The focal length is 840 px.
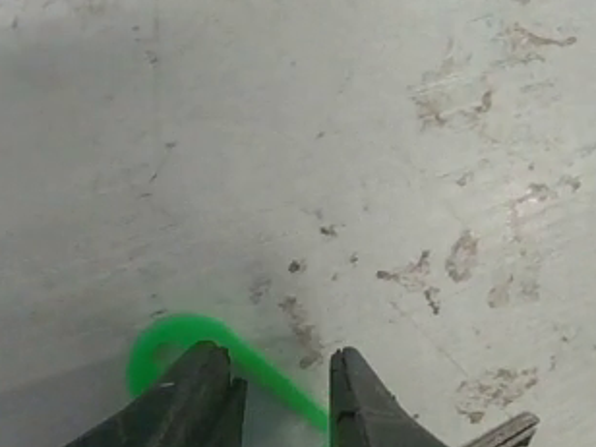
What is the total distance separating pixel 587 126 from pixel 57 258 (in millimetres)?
116

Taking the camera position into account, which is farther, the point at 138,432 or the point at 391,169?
the point at 391,169

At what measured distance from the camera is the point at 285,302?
0.162m

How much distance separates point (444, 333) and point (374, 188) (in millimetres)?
36

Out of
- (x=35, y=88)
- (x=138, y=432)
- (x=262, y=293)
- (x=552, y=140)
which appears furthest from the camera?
(x=552, y=140)

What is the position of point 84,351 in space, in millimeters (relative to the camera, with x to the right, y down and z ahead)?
(-38, 23, 147)

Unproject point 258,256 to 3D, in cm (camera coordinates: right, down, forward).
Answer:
(-0.7, 0.6, 15.8)

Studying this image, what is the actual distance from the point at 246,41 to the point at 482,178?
5.8cm

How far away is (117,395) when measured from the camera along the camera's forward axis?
151mm

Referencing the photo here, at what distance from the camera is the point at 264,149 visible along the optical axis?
15.6 centimetres

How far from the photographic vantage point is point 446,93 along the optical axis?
0.558 feet

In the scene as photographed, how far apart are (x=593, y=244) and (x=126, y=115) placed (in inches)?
4.30

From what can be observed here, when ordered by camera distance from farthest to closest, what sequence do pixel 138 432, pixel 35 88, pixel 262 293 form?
pixel 262 293 > pixel 35 88 > pixel 138 432

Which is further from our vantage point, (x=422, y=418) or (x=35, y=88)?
(x=422, y=418)

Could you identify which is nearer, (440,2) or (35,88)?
(35,88)

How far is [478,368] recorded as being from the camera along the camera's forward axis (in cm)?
18.2

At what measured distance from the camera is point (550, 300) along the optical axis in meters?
0.187

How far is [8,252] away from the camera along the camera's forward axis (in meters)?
0.140

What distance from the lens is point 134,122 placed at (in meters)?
0.146

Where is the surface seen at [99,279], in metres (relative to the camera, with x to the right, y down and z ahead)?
(-0.035, 0.010, 0.147)

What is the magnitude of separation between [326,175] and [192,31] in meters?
0.036

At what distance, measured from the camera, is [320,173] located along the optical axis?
16.1cm
